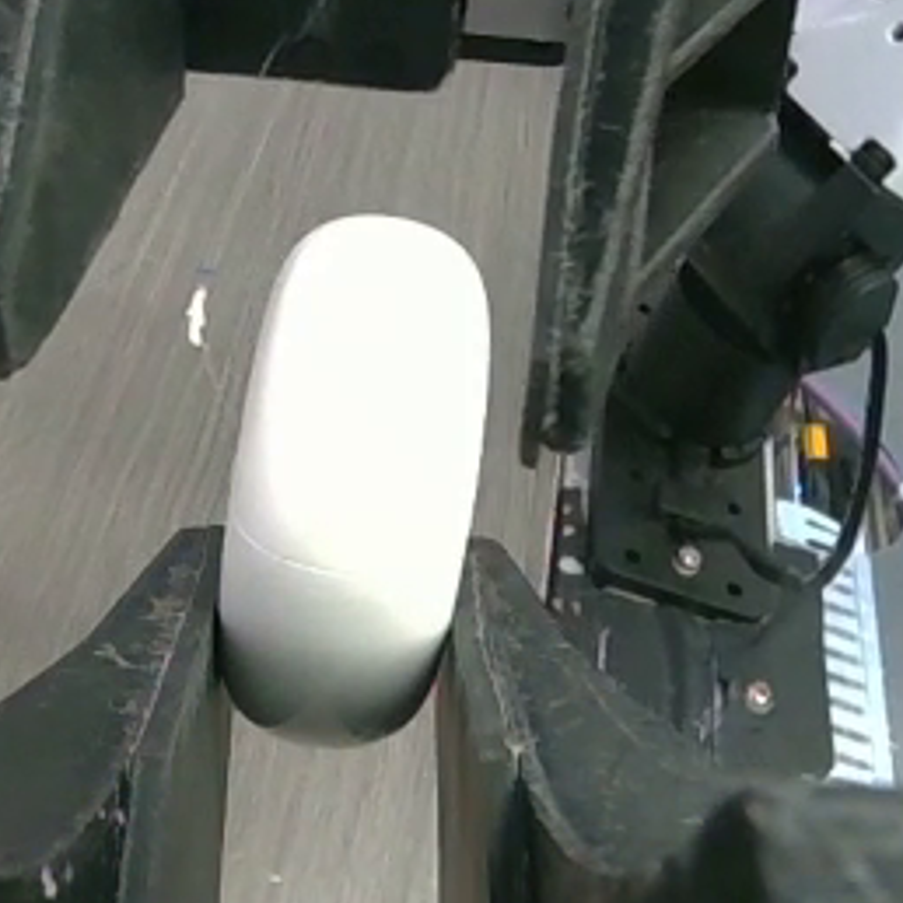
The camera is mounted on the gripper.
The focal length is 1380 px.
Input: Find the true width of the white charging case at (351, 474). (in cm)
Output: 2.0 cm
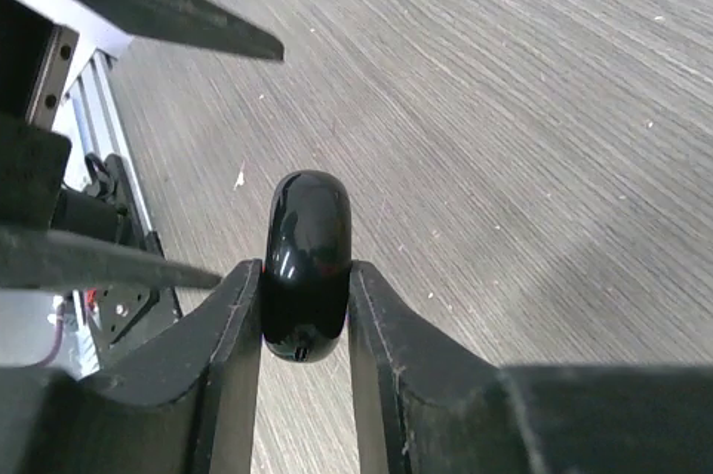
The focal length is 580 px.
Input: Find the true width of the glossy black round charging case at (306, 262). (in cm)
Output: 2.0 cm
